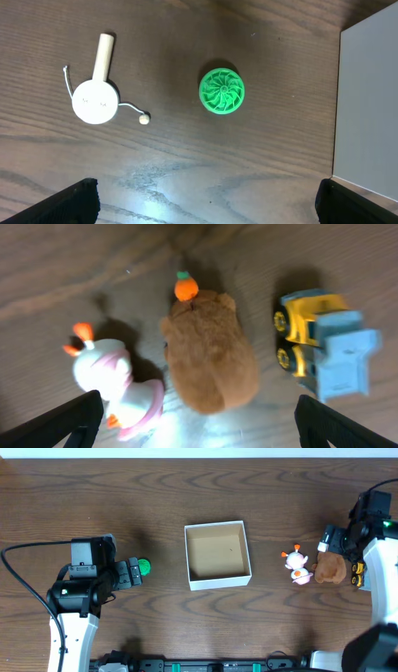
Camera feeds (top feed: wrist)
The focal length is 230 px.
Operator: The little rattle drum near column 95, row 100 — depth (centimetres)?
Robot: About 26.1 centimetres.
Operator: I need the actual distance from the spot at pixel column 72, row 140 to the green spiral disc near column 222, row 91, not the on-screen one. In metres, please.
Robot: Approximately 0.183 metres.
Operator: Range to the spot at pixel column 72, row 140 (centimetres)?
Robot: Maybe 26.8 centimetres.
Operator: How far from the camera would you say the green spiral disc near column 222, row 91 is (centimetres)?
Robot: Around 25.1 centimetres.
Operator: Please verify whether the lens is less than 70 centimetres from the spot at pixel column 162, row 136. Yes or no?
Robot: Yes
